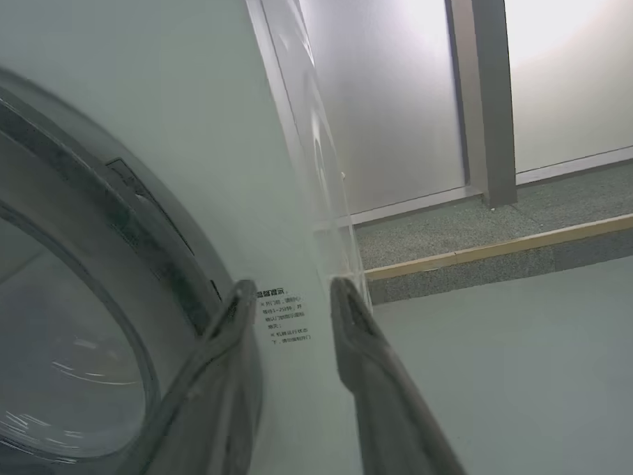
| dist point x=438, y=261 to point x=134, y=273 (cm) | 90.2 |
| sensor-to-point x=283, y=283 distance (cm) | 24.2 |
| viewer distance to point x=565, y=224 (cm) | 93.5 |
| camera depth of point x=134, y=273 (cm) | 18.3 |
| point x=438, y=261 depth (from camera) (cm) | 97.1 |
| camera range to point x=506, y=51 (cm) | 96.6 |
